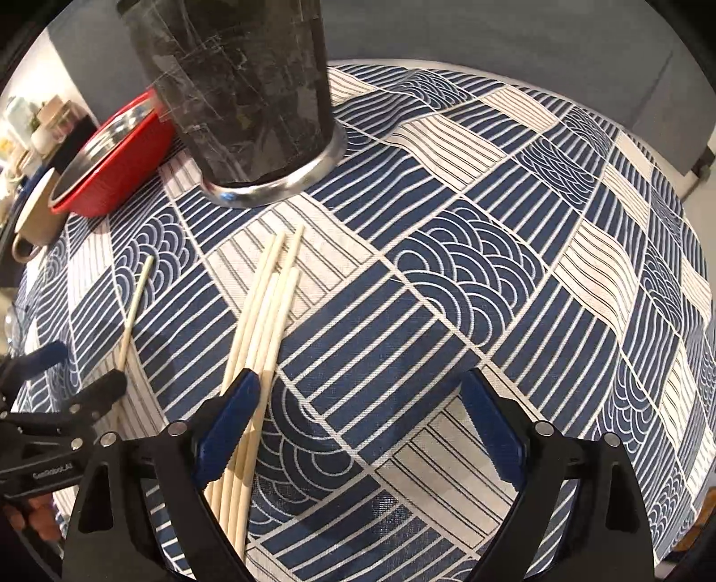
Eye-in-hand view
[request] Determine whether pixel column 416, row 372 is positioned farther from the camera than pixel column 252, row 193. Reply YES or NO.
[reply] NO
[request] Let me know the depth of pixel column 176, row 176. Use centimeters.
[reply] 18.5 centimeters
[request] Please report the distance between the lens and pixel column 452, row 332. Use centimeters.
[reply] 12.7 centimeters
